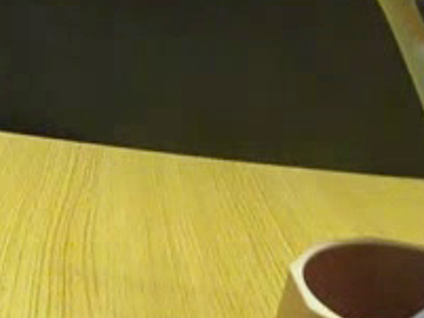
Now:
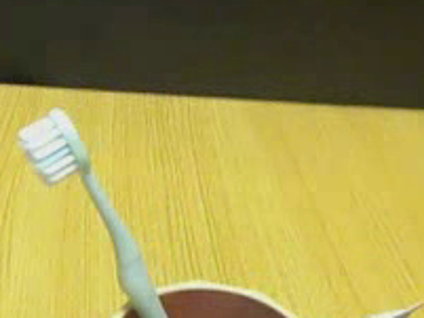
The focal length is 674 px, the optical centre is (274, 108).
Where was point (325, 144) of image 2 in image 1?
[393, 201]
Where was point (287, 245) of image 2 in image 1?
hidden
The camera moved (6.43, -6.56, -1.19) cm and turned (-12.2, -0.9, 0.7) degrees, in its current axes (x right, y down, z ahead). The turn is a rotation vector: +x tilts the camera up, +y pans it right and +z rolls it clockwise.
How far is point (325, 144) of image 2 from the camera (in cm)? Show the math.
Same point in image 1: (393, 201)
Lens distortion: too large to triangulate
Depth by eye: about 56.7 cm
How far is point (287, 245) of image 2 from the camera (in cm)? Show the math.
Same point in image 1: hidden, so can't triangulate
Depth by eye: about 42.3 cm
